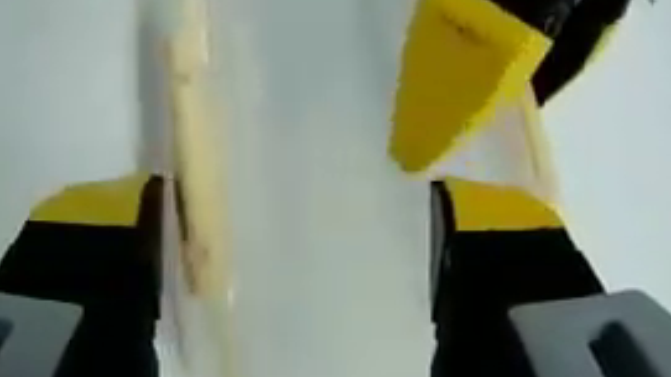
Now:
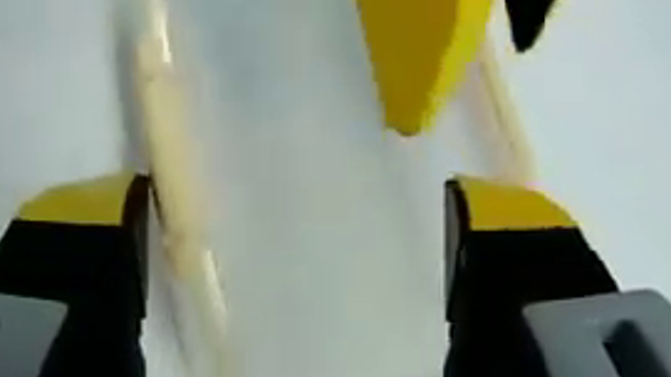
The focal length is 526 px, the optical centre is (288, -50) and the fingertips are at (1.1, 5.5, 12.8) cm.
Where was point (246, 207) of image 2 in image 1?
[266, 216]
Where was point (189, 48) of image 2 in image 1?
[227, 50]
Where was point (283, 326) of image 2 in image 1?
[292, 338]
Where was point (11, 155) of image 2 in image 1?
[22, 146]
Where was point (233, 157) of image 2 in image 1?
[258, 165]
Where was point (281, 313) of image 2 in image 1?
[290, 326]
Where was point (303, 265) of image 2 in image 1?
[318, 280]
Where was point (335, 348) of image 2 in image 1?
[341, 366]
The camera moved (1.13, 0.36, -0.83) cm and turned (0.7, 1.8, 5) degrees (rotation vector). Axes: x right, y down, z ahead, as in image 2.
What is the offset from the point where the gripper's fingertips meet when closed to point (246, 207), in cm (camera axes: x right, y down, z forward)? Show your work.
Match in image 1: (266, 216)
Lens distortion: too large to triangulate
Estimated depth ≈ 17.9 cm
Right of the camera ≈ -1.6 cm
Down from the camera ≈ 9.5 cm
From the fingertips = (right, down, depth) - fingertips = (-1.6, 9.5, 17.9) - (1.1, 5.5, 12.8) = (-2.7, 4.0, 5.1) cm
If I closed now, would that point be between the fingertips? no
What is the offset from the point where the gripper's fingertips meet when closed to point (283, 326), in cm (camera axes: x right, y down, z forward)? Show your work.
Match in image 1: (292, 338)
Lens distortion: too large to triangulate
Estimated depth ≈ 15.5 cm
Right of the camera ≈ -0.2 cm
Down from the camera ≈ 13.6 cm
From the fingertips = (right, down, depth) - fingertips = (-0.2, 13.6, 15.5) - (1.1, 5.5, 12.8) = (-1.3, 8.1, 2.7) cm
If I closed now, would that point be between the fingertips? no
